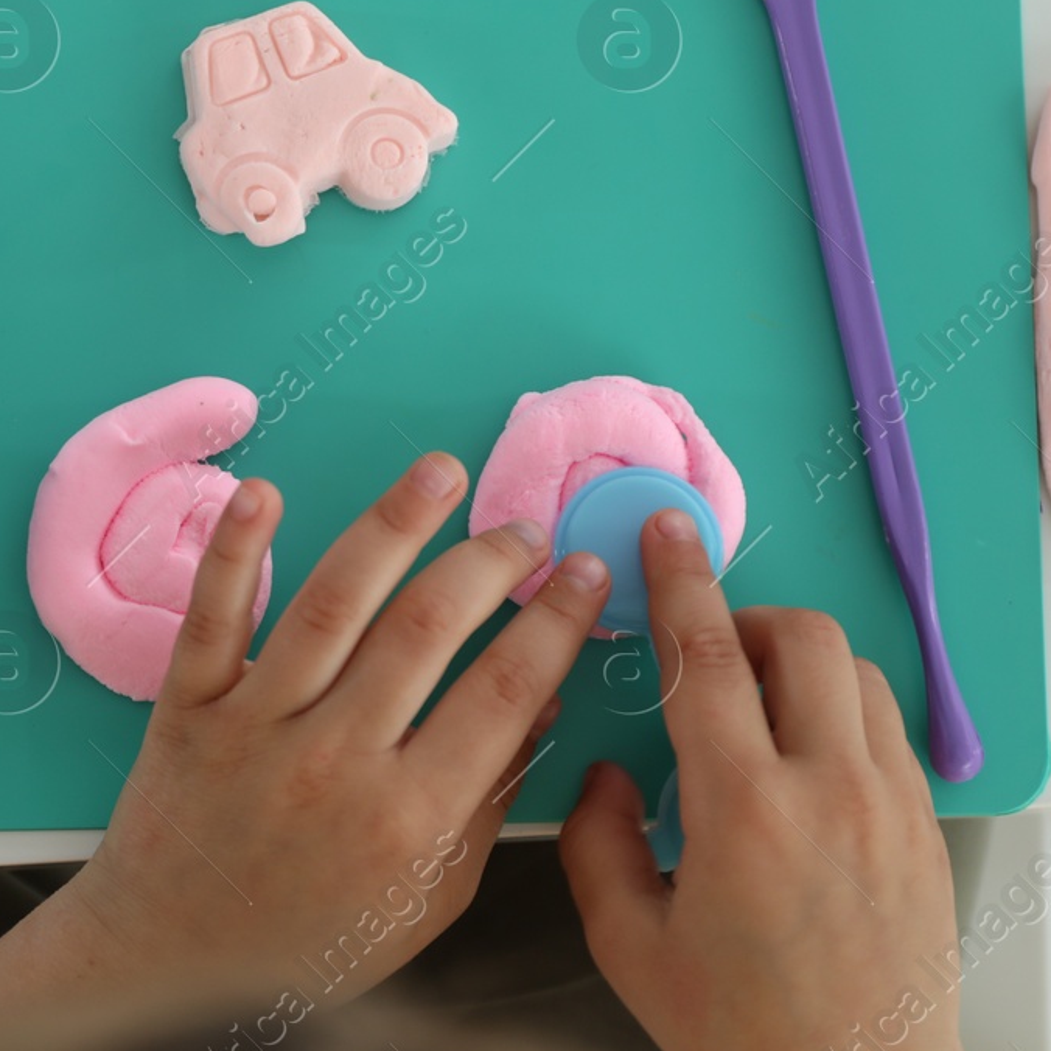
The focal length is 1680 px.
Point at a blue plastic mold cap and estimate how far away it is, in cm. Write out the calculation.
Position in the image: (621, 526)
Edges: (599, 621), (666, 473)
Apparent size = sqrt((666 - 599)^2 + (621 - 473)^2) = 162 px
Actual size ≈ 2.8 cm
Distance = focal length * actual size / apparent size = 1680 * 2.8 / 162 = 29.0 cm
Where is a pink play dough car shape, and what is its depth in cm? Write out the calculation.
Position in the image: (300, 123)
Edges: (190, 115), (456, 137)
Apparent size = sqrt((456 - 190)^2 + (137 - 115)^2) = 267 px
Actual size ≈ 4.9 cm
Distance = focal length * actual size / apparent size = 1680 * 4.9 / 267 = 30.8 cm
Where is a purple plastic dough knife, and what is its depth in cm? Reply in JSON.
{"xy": [827, 178], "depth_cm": 31.0}
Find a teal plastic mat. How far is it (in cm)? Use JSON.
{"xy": [342, 330], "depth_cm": 31.1}
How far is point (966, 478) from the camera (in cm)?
31.1
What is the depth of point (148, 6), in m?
0.316
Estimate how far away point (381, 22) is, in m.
0.316
